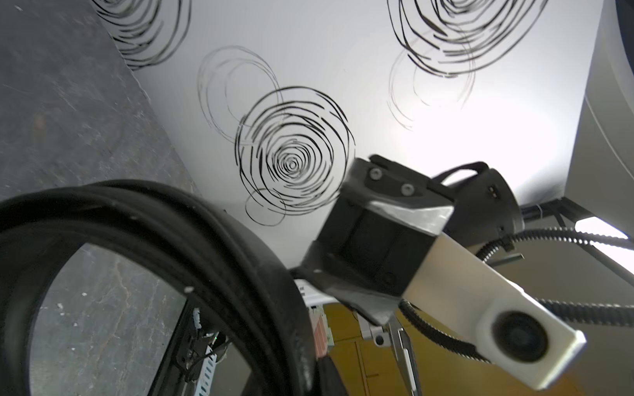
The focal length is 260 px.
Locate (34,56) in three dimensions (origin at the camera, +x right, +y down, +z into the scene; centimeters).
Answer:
(-36.8, -17.3, 31.3)

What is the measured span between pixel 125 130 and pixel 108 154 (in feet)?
0.23

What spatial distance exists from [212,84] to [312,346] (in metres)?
0.62

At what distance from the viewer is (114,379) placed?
0.29 meters

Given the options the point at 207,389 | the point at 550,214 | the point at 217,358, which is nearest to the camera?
the point at 207,389

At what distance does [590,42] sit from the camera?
24.55 inches

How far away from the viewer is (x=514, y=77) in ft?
2.10

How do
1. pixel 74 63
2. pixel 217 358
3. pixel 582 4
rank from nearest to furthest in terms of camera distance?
1. pixel 74 63
2. pixel 217 358
3. pixel 582 4

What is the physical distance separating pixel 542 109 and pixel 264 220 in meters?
0.74

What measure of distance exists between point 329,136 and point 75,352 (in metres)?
0.59

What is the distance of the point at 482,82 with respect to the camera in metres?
0.64

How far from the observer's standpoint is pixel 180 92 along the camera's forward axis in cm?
57.2

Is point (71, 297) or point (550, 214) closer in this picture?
point (71, 297)

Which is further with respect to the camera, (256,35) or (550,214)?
(550,214)

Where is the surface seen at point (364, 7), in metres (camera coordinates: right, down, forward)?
(0.091, -0.352, 0.543)

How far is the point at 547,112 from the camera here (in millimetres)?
689

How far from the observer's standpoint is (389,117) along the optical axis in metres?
0.66

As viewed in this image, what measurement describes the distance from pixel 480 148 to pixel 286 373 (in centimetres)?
79.8

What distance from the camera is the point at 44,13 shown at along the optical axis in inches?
13.62

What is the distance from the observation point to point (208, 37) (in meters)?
0.53

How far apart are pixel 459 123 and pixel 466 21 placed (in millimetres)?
201

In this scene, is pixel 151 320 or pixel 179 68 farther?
pixel 179 68

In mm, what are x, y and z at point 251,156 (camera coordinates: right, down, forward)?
(-171, -97, 662)
